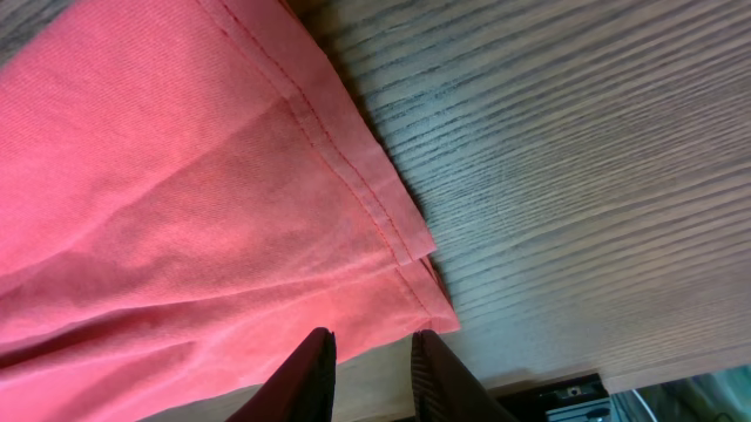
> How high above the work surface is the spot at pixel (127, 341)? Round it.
Approximately 2cm.
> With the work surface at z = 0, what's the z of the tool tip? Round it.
Approximately 8cm.
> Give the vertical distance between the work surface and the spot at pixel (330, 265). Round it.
Approximately 2cm.
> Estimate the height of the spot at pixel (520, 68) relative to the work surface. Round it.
Approximately 0cm.
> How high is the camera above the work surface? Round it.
Approximately 13cm.
